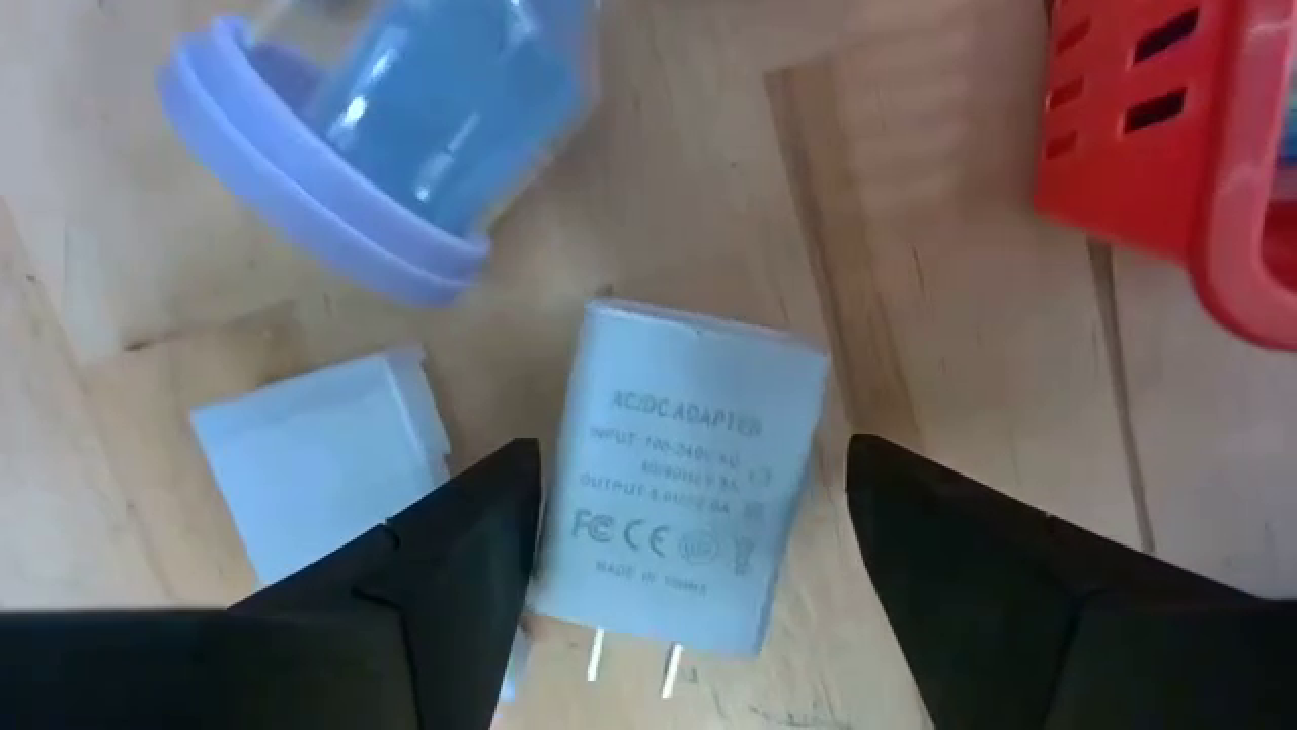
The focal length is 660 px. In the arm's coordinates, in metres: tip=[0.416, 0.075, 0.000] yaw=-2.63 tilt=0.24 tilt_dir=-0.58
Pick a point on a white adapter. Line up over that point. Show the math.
White adapter: at (685, 481)
Spot straight below the gripper: (708, 471)
Error right in the picture ~ -0.003 m
Error up in the picture ~ 0.003 m
Picture right, in the arm's axes = (cos(yaw), sin(yaw)) = (cos(-2.63), sin(-2.63)) = (-0.872, -0.490)
Picture up, in the arm's axes = (-sin(yaw), cos(yaw)) = (0.490, -0.872)
Move = error right * picture right + error up * picture up = -0.003 * (-0.872, -0.490) + 0.003 * (0.490, -0.872) = (0.004, -0.001) m
Target = tip + move = (0.416, 0.075) + (0.004, -0.001) = (0.420, 0.074) m
Distance to move = sqrt(0.004**2 + (-0.001)**2) = 0.004 m
Lined up to begin with (within 0.02 m)? 0.004 < 0.02, so yes
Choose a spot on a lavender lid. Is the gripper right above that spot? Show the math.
Lavender lid: at (323, 193)
Spot straight below the gripper: (708, 471)
Error right in the picture ~ -0.043 m
Error up in the picture ~ 0.041 m
Picture right, in the arm's axes = (cos(yaw), sin(yaw)) = (cos(-2.63), sin(-2.63)) = (-0.872, -0.490)
Picture up, in the arm's axes = (-sin(yaw), cos(yaw)) = (0.490, -0.872)
Move = error right * picture right + error up * picture up = -0.043 * (-0.872, -0.490) + 0.041 * (0.490, -0.872) = (0.058, -0.015) m
Target = tip + move = (0.416, 0.075) + (0.058, -0.015) = (0.474, 0.060) m
Distance to move = sqrt(0.058**2 + (-0.015)**2) = 0.060 m
Lined up (within 0.02 m)? 0.060 >= 0.02, so no
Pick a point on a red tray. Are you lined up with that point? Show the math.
Red tray: at (1174, 165)
Spot straight below the gripper: (708, 471)
Error right in the picture ~ 0.042 m
Error up in the picture ~ 0.043 m
Picture right, in the arm's axes = (cos(yaw), sin(yaw)) = (cos(-2.63), sin(-2.63)) = (-0.872, -0.490)
Picture up, in the arm's axes = (-sin(yaw), cos(yaw)) = (0.490, -0.872)
Move = error right * picture right + error up * picture up = 0.042 * (-0.872, -0.490) + 0.043 * (0.490, -0.872) = (-0.016, -0.058) m
Target = tip + move = (0.416, 0.075) + (-0.016, -0.058) = (0.400, 0.017) m
Distance to move = sqrt((-0.016)**2 + (-0.058)**2) = 0.060 m
Lined up (within 0.02 m)? 0.060 >= 0.02, so no
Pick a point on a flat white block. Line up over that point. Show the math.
Flat white block: at (333, 477)
Spot straight below the gripper: (708, 471)
Error right in the picture ~ -0.060 m
Error up in the picture ~ 0.000 m
Picture right, in the arm's axes = (cos(yaw), sin(yaw)) = (cos(-2.63), sin(-2.63)) = (-0.872, -0.490)
Picture up, in the arm's axes = (-sin(yaw), cos(yaw)) = (0.490, -0.872)
Move = error right * picture right + error up * picture up = -0.060 * (-0.872, -0.490) + 0.000 * (0.490, -0.872) = (0.052, 0.029) m
Target = tip + move = (0.416, 0.075) + (0.052, 0.029) = (0.468, 0.104) m
Distance to move = sqrt(0.052**2 + 0.029**2) = 0.060 m
Lined up to begin with (within 0.02 m)? 0.060 >= 0.02, so no
